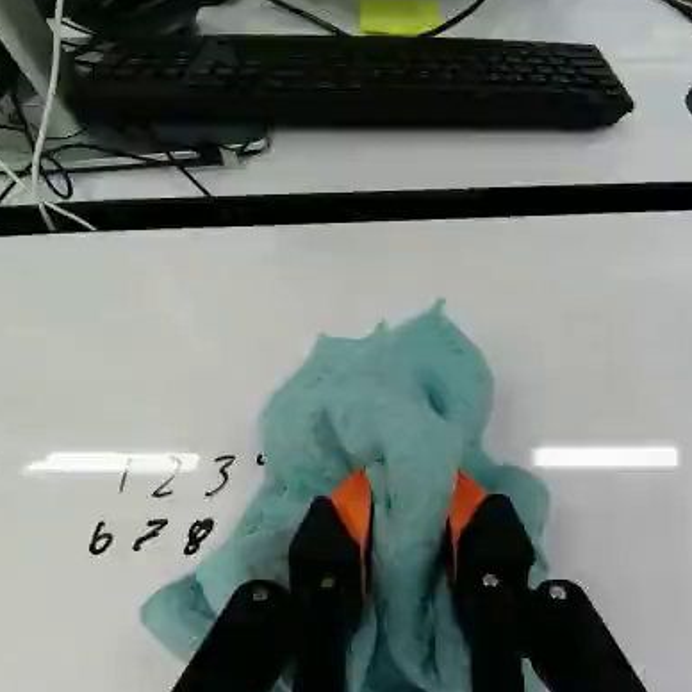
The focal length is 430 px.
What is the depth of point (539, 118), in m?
0.34
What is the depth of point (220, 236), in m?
0.30
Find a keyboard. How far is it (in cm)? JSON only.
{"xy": [291, 81], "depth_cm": 32.6}
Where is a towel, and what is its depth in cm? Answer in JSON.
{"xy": [391, 403], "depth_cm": 16.2}
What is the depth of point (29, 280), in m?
0.28
